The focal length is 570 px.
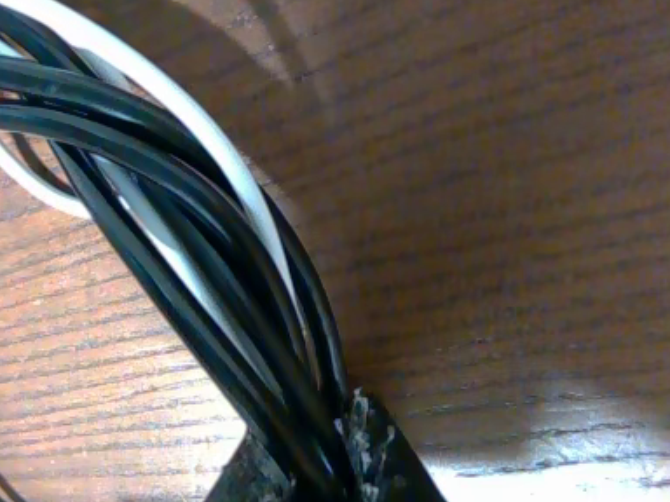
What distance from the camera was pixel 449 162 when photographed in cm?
8.3

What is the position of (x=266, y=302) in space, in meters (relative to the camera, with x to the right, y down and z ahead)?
(-0.010, 0.007, 0.081)

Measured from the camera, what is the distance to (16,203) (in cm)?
10.4

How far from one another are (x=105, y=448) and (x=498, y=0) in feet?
0.352

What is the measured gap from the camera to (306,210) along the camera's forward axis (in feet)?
0.294

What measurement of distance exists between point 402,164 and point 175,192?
0.108 ft

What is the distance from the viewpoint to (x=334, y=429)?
0.268ft

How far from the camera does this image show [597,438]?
0.087 metres

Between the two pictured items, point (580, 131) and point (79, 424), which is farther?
point (79, 424)

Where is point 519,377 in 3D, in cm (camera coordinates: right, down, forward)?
(2.8, 1.9, 8.8)

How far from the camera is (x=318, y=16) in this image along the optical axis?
0.082m

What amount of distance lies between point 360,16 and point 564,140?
0.109 ft

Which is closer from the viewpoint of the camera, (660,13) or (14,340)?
(660,13)

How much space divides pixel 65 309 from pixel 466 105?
0.082 m

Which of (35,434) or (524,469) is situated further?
(35,434)

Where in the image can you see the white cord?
[77, 40]

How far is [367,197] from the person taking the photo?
0.285 feet

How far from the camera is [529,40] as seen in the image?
7.6 centimetres
